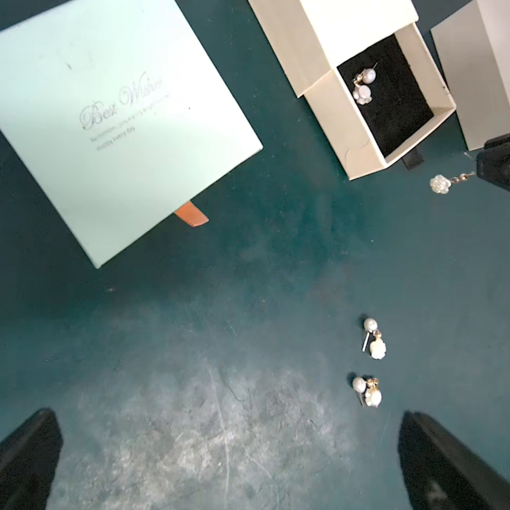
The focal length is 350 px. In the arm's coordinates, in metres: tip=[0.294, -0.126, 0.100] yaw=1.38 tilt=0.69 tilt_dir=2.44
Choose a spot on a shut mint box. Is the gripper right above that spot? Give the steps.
Shut mint box: at (107, 109)
Spot straight below the gripper: (166, 365)
Offset right in the picture ≈ -0.033 m
Offset up in the picture ≈ 0.103 m
Picture right, in the arm's axes = (cos(yaw), sin(yaw)) = (cos(1.38), sin(1.38)) = (0.190, 0.982)
Picture up, in the arm's axes = (-sin(yaw), cos(yaw)) = (-0.982, 0.190)
Move = offset right × picture right + offset up × picture up = -0.033 × (0.190, 0.982) + 0.103 × (-0.982, 0.190) = (-0.107, -0.013) m
Goal = tip + move = (0.294, -0.126) + (-0.107, -0.013) = (0.187, -0.139) m
Length of the move = √((-0.107)² + (-0.013)²) = 0.108 m
Lined up (within 0.02 m)? 0.108 ≥ 0.02, so no
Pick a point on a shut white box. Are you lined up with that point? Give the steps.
Shut white box: at (508, 66)
Spot straight below the gripper: (166, 365)
Offset right in the picture ≈ 0.222 m
Offset up in the picture ≈ 0.174 m
Picture right, in the arm's axes = (cos(yaw), sin(yaw)) = (cos(1.38), sin(1.38)) = (0.190, 0.982)
Picture up, in the arm's axes = (-sin(yaw), cos(yaw)) = (-0.982, 0.190)
Move = offset right × picture right + offset up × picture up = 0.222 × (0.190, 0.982) + 0.174 × (-0.982, 0.190) = (-0.129, 0.251) m
Goal = tip + move = (0.294, -0.126) + (-0.129, 0.251) = (0.165, 0.125) m
Length of the move = √((-0.129)² + 0.251²) = 0.282 m
Lined up (within 0.02 m)? 0.282 ≥ 0.02, so no
